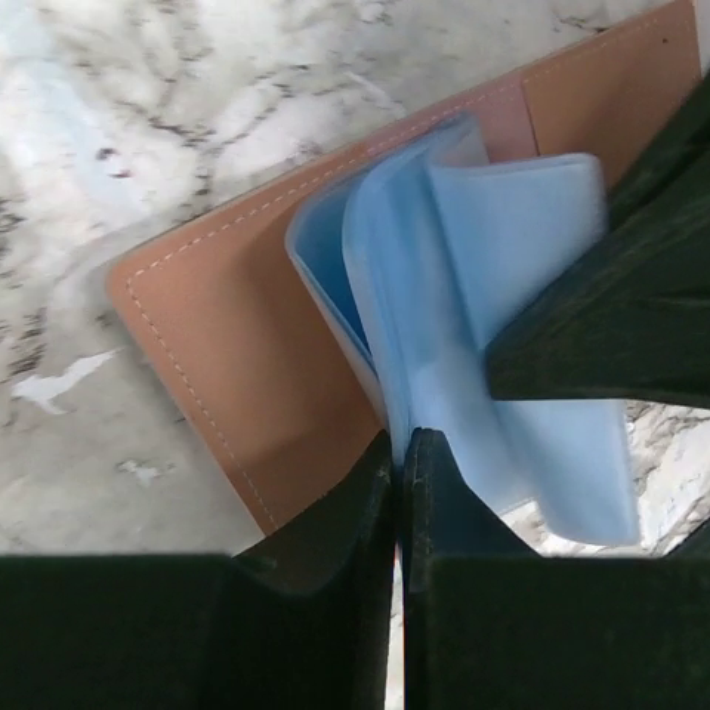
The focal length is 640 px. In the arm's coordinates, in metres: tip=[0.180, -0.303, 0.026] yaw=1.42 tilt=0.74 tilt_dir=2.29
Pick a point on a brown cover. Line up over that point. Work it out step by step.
Brown cover: at (234, 340)
Going straight down, the gripper lands at: (377, 420)
Offset right in the picture: about -0.034 m
Offset up in the picture: about 0.027 m
Picture right, in the arm's axes = (cos(yaw), sin(yaw)) = (cos(1.42), sin(1.42)) = (0.150, 0.989)
Picture up, in the arm's axes = (-sin(yaw), cos(yaw)) = (-0.989, 0.150)
Move = offset right * picture right + offset up * picture up = -0.034 * (0.150, 0.989) + 0.027 * (-0.989, 0.150) = (-0.032, -0.030) m
Goal = tip + move = (0.180, -0.303) + (-0.032, -0.030) = (0.148, -0.333) m
Length of the move = sqrt((-0.032)^2 + (-0.030)^2) = 0.044 m
Lined up before moving (within 0.02 m)? 0.044 >= 0.02, so no
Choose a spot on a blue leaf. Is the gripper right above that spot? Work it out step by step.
Blue leaf: at (500, 237)
Going straight down, the gripper lands at: (377, 420)
Offset right in the picture: about 0.011 m
Offset up in the picture: about 0.049 m
Picture right, in the arm's axes = (cos(yaw), sin(yaw)) = (cos(1.42), sin(1.42)) = (0.150, 0.989)
Picture up, in the arm's axes = (-sin(yaw), cos(yaw)) = (-0.989, 0.150)
Move = offset right * picture right + offset up * picture up = 0.011 * (0.150, 0.989) + 0.049 * (-0.989, 0.150) = (-0.047, 0.018) m
Goal = tip + move = (0.180, -0.303) + (-0.047, 0.018) = (0.133, -0.285) m
Length of the move = sqrt((-0.047)^2 + 0.018^2) = 0.050 m
Lined up (within 0.02 m)? 0.050 >= 0.02, so no
